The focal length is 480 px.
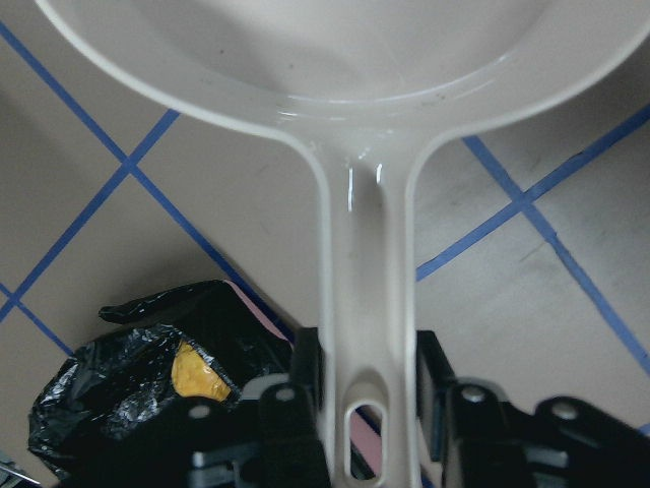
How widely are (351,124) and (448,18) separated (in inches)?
2.89

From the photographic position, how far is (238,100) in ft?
0.609

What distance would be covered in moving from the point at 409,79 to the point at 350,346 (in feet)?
0.385

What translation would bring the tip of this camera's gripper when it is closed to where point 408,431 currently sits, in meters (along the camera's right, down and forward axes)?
(0.012, 0.021, -0.010)

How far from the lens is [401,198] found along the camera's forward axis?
0.150 meters

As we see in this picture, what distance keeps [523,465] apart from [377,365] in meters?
0.078

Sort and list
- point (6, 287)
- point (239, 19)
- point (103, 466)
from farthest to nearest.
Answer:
point (6, 287)
point (239, 19)
point (103, 466)

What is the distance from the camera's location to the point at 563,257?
1.247 feet

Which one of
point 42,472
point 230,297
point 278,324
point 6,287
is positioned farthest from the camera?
point 42,472

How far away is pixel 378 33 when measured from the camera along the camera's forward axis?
200 mm

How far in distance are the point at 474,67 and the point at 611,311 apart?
285 millimetres

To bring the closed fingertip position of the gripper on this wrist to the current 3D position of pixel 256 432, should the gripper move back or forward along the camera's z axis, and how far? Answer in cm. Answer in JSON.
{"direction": "back", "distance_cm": 7.2}

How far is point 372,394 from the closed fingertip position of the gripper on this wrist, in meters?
0.012

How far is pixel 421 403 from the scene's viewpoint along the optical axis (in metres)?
0.141

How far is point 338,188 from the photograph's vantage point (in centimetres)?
15.3

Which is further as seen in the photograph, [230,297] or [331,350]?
[230,297]

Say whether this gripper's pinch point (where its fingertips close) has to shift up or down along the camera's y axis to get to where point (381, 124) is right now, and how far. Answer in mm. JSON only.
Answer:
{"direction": "up", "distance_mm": 79}

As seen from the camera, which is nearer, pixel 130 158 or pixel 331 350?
pixel 331 350

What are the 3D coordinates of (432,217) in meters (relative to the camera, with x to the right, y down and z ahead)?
(0.081, -0.021, 0.389)

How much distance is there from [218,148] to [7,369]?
41.1 centimetres

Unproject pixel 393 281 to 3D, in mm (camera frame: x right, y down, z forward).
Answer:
(19, 12, 153)

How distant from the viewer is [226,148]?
0.405m

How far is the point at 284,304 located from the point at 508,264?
204 millimetres

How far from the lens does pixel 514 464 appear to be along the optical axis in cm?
7.9

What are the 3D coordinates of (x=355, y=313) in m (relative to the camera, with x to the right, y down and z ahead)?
(0.007, 0.023, 0.155)

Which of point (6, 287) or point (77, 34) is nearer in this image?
point (77, 34)

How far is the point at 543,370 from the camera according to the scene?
422 millimetres
